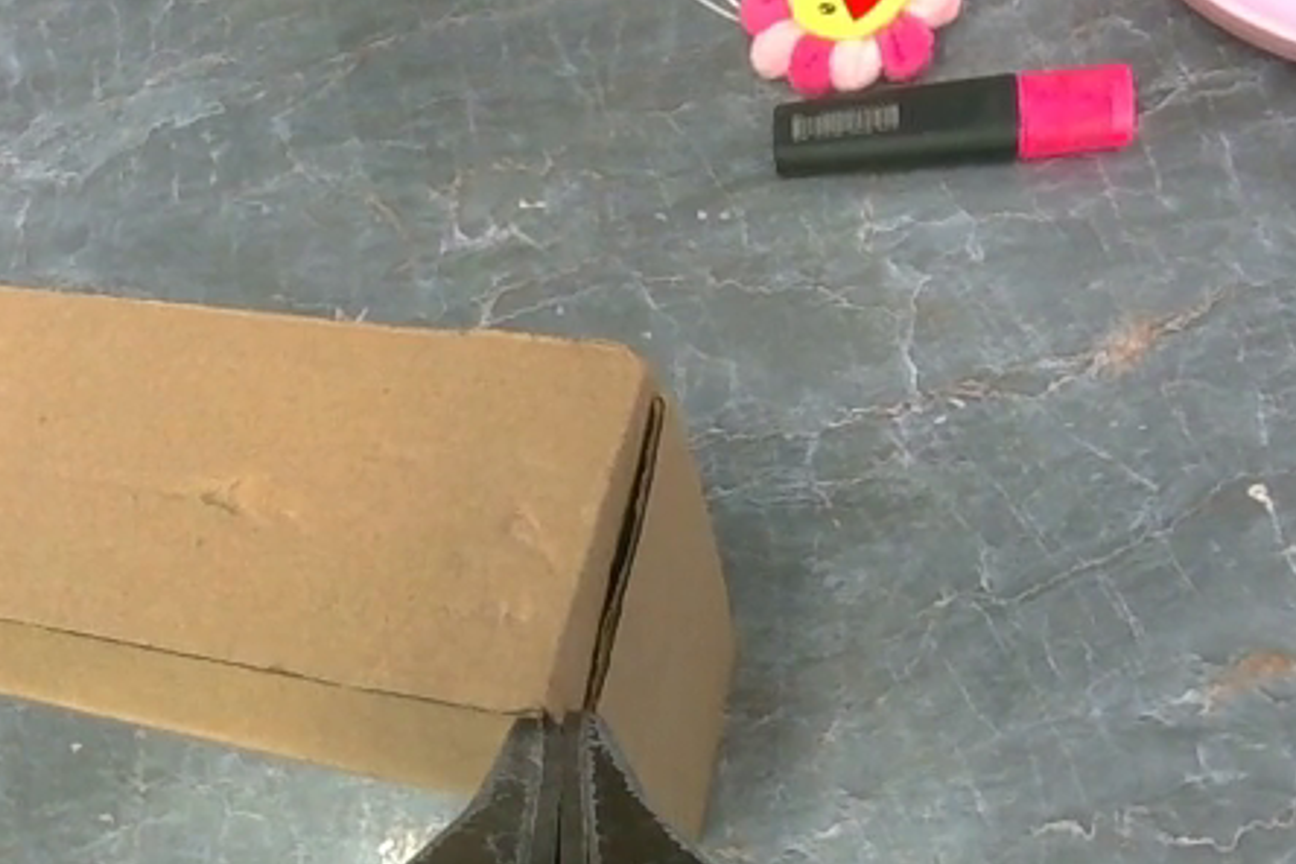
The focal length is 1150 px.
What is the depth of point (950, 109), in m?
0.344
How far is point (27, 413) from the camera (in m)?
0.175
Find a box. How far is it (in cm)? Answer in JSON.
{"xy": [354, 547], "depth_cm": 15.6}
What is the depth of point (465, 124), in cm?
39.4
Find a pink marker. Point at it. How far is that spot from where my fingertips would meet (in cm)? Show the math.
Where the fingertips would meet: pixel (563, 740), depth ≈ 14.9 cm
Pink marker: pixel (1028, 112), depth ≈ 33.7 cm
Ahead = object depth − fingertip depth = 33.7 − 14.9 = 18.8 cm
Right of the fingertips ≈ 13.6 cm
Down from the fingertips ≈ -16.0 cm
Distance = √(ahead² + right² + down²) = √(18.8² + 13.6² + (-16.0)²) = 28.2 cm
